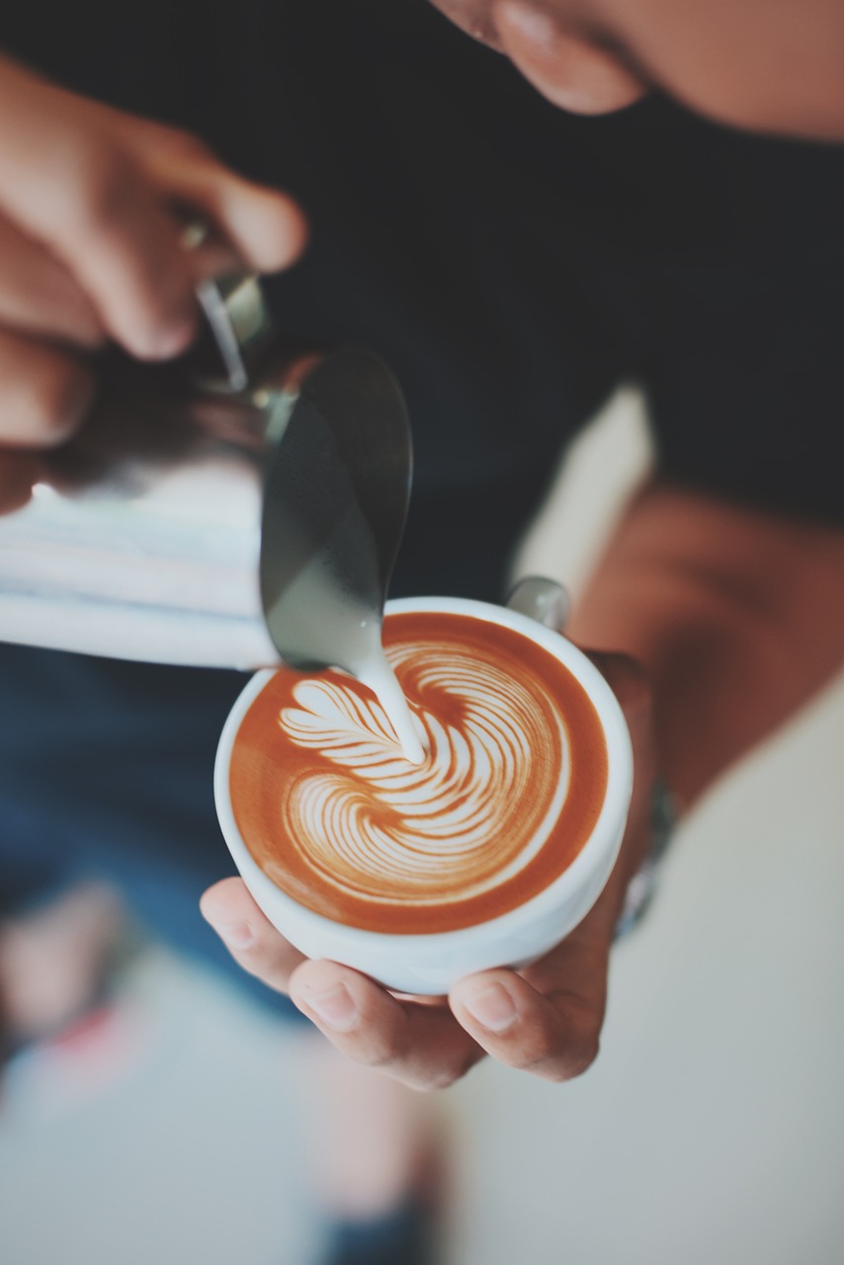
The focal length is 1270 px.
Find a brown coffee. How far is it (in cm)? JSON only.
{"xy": [434, 806], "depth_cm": 33.3}
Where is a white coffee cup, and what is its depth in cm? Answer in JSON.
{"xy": [495, 931], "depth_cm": 29.5}
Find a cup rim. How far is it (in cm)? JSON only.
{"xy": [522, 911], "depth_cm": 30.0}
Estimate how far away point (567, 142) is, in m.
0.392
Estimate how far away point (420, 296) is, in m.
0.434
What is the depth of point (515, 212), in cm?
42.1
